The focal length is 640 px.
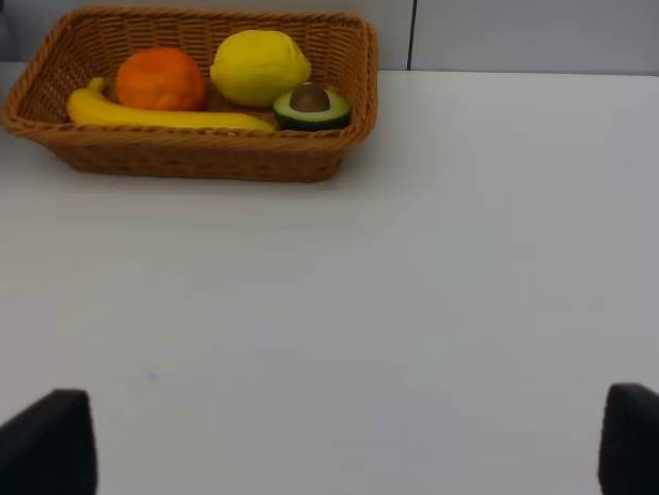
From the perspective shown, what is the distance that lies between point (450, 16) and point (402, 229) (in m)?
0.247

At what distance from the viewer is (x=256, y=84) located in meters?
0.555

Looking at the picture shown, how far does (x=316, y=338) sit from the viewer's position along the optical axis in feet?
1.441

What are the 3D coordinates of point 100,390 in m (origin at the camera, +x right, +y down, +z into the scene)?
(-0.146, 0.091, 0.412)

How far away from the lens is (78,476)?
4.36 inches

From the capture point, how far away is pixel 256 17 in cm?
61.3

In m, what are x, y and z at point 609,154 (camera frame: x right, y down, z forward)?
(0.247, -0.082, 0.578)

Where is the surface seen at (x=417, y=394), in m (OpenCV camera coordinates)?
(0.056, 0.093, 0.409)

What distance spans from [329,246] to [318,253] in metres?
0.011

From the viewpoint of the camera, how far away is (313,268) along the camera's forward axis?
0.483 metres

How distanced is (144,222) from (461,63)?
36.0 cm

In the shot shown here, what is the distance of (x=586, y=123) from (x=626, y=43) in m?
0.109

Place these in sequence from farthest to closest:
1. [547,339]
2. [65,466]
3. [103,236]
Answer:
[103,236], [547,339], [65,466]

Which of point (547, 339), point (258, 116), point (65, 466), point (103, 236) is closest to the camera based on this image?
point (65, 466)

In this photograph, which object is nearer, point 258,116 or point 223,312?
point 223,312

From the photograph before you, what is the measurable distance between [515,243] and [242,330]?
0.220 m

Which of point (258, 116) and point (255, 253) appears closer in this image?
point (255, 253)

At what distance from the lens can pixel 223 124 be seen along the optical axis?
540 millimetres

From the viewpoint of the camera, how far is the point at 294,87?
570mm

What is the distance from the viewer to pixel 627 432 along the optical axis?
110mm

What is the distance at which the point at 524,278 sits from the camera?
1.564 ft

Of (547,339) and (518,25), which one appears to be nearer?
(547,339)

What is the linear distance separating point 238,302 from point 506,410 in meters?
0.195
